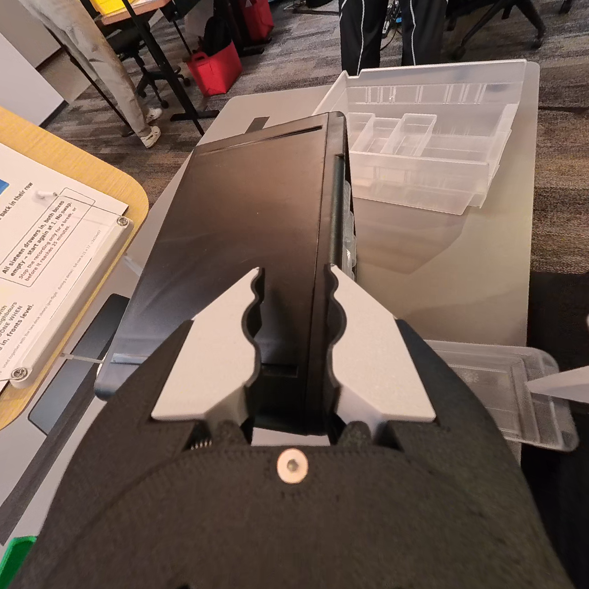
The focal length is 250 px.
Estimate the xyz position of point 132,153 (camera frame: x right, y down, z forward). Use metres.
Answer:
(-1.525, -1.326, 2.325)

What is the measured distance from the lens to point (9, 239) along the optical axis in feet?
0.885

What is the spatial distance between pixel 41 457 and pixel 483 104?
919 millimetres

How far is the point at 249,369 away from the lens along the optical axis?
7.4 cm

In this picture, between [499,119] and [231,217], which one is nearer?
[231,217]

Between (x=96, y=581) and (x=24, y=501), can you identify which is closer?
(x=96, y=581)

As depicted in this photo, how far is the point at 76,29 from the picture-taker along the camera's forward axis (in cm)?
163.0

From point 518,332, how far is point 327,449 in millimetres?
358

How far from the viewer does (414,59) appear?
1.160 meters

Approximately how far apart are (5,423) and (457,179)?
0.580 meters

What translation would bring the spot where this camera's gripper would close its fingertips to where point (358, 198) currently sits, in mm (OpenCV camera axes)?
(118, -163, 304)

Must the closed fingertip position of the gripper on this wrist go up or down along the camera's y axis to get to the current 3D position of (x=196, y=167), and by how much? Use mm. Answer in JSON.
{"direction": "up", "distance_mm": 111}

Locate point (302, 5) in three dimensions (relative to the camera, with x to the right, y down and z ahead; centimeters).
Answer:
(9.6, -326.8, 279.9)

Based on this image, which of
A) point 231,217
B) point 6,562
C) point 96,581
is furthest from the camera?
point 6,562

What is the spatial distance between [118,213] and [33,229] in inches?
3.33

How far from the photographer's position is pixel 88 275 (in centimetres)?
28.2

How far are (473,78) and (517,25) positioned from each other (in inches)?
87.24

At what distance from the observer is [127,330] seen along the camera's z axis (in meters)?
0.176

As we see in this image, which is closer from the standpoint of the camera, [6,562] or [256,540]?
[256,540]

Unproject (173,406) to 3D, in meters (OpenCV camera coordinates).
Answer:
(-0.031, 0.029, 0.064)

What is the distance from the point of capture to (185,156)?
2036mm

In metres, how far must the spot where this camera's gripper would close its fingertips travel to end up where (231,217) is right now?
0.084

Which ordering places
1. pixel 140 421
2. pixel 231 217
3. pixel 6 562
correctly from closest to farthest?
pixel 140 421 → pixel 231 217 → pixel 6 562

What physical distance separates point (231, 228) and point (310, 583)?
189 mm

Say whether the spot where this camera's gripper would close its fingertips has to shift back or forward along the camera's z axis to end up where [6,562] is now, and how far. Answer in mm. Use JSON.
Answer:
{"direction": "forward", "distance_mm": 90}

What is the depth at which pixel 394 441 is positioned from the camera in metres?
0.058

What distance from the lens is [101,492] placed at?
4.9 centimetres
